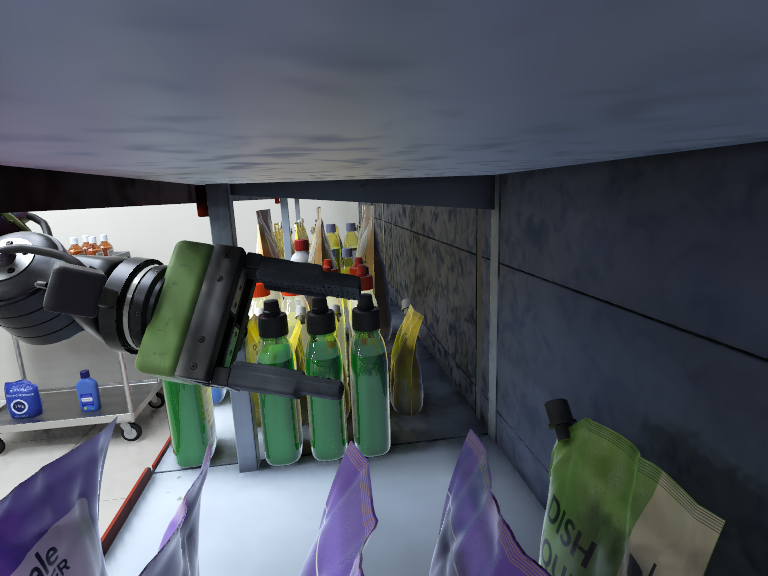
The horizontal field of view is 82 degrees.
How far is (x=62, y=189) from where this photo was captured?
0.736 feet

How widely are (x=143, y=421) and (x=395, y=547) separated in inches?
101.32

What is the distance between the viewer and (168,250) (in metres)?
2.608

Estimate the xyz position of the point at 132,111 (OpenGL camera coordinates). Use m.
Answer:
(-0.048, 0.034, -0.085)

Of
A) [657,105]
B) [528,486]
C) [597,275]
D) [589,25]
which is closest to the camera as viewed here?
[589,25]

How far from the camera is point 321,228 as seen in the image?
0.878 m

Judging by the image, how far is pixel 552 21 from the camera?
0.154ft

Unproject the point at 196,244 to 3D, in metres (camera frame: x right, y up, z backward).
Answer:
(-0.133, 0.031, -0.312)

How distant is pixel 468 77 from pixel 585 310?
326mm

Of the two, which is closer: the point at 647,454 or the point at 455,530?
the point at 455,530

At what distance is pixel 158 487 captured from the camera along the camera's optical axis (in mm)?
503

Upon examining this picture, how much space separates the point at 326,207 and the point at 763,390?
8.507 ft

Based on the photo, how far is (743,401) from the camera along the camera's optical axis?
22.4 cm

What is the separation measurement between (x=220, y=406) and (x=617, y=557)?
606mm

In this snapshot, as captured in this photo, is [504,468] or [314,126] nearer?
[314,126]

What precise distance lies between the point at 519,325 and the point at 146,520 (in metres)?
0.438

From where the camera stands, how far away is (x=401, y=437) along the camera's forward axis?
58.7 cm

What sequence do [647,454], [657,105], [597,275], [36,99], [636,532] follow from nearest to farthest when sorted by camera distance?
[36,99]
[657,105]
[636,532]
[647,454]
[597,275]

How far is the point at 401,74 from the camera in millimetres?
66

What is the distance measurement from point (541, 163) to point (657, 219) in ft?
0.280

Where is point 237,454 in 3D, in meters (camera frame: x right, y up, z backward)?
(-0.173, -0.196, -0.520)

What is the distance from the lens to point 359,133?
4.99 inches

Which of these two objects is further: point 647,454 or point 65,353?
point 65,353
